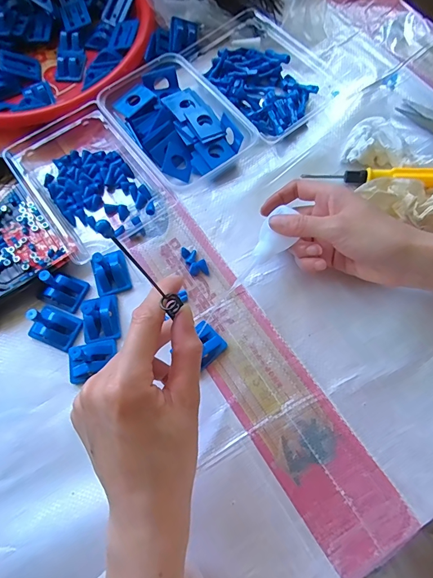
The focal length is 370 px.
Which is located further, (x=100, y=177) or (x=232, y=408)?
(x=100, y=177)

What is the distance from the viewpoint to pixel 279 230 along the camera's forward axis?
33.1 cm

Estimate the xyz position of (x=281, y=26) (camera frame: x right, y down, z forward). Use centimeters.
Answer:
(7.8, -31.7, 44.9)

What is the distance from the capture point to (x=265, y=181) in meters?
0.41

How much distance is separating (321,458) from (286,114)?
14.19 inches

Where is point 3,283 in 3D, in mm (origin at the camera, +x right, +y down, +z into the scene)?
(-217, -5, 377)

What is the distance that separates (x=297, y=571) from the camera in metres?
0.28

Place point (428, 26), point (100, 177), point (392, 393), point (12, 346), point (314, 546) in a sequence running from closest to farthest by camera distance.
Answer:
point (314, 546), point (392, 393), point (12, 346), point (100, 177), point (428, 26)

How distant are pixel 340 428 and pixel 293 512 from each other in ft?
0.25

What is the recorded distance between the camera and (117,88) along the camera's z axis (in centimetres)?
42.3

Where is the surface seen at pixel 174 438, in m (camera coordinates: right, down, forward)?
(-0.024, 0.085, 0.212)

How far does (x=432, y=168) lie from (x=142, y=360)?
1.166ft

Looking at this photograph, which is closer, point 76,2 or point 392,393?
point 392,393

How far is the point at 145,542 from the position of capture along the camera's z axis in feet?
0.69

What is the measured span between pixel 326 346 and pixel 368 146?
0.697 feet

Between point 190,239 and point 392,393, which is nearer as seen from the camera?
point 392,393

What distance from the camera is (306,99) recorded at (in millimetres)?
436

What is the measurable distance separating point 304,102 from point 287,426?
35.7 centimetres

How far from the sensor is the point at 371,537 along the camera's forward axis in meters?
0.29

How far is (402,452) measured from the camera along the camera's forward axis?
307mm

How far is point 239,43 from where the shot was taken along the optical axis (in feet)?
1.52

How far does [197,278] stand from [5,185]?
25.4 cm

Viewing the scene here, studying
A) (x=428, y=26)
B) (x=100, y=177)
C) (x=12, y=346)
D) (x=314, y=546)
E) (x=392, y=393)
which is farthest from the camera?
(x=428, y=26)
